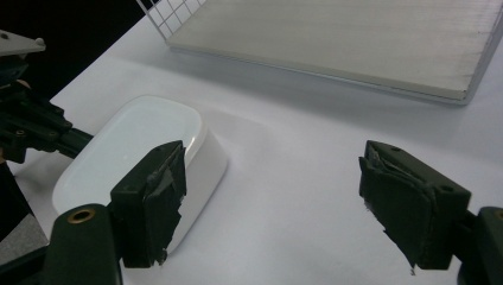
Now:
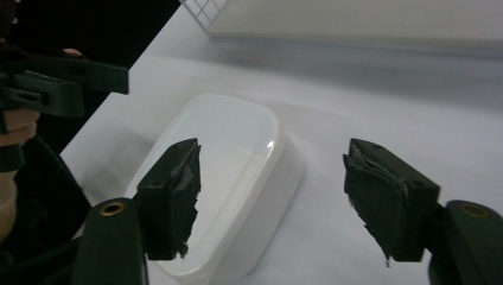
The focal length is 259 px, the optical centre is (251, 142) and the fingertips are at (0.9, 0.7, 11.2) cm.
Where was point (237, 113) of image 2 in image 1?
[173, 113]
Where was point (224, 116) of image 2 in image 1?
[162, 116]
